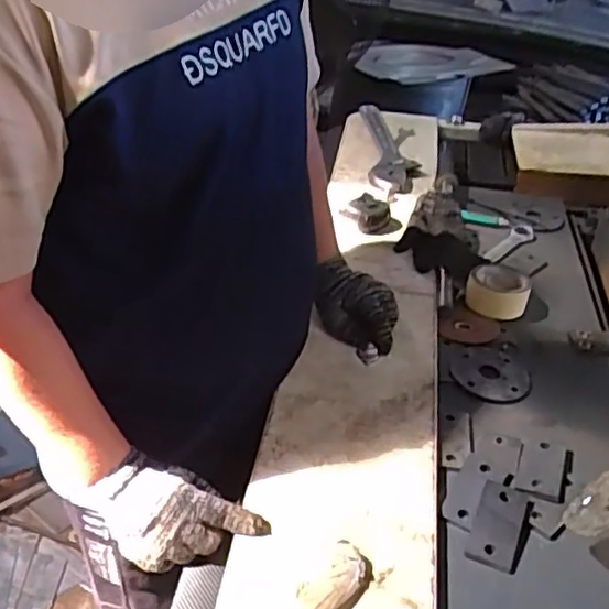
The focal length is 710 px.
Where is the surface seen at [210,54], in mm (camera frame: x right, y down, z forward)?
(-89, -234, 680)

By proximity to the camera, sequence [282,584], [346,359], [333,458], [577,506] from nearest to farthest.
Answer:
1. [282,584]
2. [577,506]
3. [333,458]
4. [346,359]

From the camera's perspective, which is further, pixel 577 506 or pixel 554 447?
pixel 554 447

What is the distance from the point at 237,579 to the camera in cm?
66.4

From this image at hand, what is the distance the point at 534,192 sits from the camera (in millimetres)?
1496

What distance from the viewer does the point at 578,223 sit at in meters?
1.505

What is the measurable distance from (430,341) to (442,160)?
0.605m

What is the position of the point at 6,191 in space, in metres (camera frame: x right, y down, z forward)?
(-0.251, -0.095, 0.595)

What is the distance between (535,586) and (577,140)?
4.050 feet

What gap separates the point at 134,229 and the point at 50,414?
0.204 m

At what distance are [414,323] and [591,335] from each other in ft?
0.904

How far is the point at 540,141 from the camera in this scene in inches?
66.55

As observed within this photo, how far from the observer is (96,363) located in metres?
0.749

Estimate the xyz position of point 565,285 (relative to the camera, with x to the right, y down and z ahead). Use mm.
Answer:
(467, -32, 1279)

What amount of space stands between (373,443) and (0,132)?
0.525 meters

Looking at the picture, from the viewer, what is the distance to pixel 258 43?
750 millimetres

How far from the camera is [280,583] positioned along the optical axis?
2.136 feet

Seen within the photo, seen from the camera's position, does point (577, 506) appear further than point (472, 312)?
No

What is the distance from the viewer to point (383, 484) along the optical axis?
0.783m

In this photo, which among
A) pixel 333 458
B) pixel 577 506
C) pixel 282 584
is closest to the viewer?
pixel 282 584

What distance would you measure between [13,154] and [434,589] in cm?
55.7

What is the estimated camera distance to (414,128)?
5.631 feet

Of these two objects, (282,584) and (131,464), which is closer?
(282,584)
